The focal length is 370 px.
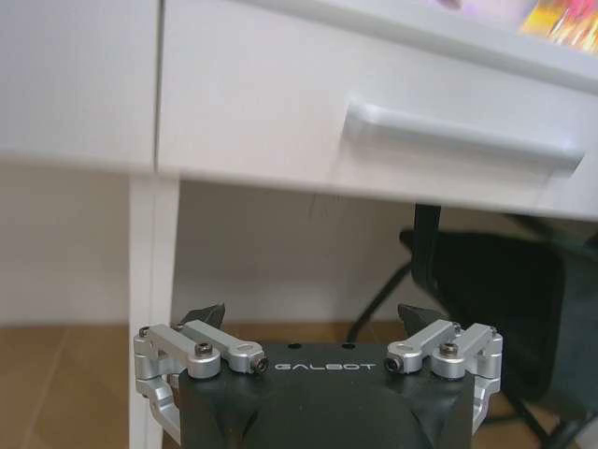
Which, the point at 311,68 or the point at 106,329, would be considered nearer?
the point at 311,68

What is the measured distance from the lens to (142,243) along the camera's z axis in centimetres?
35.5

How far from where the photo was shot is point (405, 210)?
977 millimetres

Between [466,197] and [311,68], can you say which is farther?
[466,197]

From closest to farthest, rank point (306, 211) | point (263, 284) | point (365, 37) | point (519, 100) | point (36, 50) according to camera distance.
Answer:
point (36, 50) < point (365, 37) < point (519, 100) < point (306, 211) < point (263, 284)

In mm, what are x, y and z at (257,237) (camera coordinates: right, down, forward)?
(-93, 23, 888)

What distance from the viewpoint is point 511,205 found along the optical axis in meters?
0.39

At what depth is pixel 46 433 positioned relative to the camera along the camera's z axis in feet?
2.26

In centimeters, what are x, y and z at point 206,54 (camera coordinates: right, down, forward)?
(-6.2, -12.1, 25.3)

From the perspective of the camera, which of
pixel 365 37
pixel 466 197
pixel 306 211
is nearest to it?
pixel 365 37

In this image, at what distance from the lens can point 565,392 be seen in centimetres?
49.3

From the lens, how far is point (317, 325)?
1093 millimetres

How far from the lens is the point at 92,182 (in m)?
0.72

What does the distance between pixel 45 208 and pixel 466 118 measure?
2.528 feet

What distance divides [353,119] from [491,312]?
0.49 meters

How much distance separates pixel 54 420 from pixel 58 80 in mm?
744

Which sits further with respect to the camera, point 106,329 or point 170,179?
point 106,329

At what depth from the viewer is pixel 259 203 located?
0.83 meters

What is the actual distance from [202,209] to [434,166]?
0.57 meters

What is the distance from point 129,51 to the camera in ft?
0.80

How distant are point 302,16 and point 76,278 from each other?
2.678 feet

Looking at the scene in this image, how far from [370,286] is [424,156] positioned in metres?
0.79

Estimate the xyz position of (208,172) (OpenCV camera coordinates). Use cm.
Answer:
(-7.2, -4.6, 30.1)
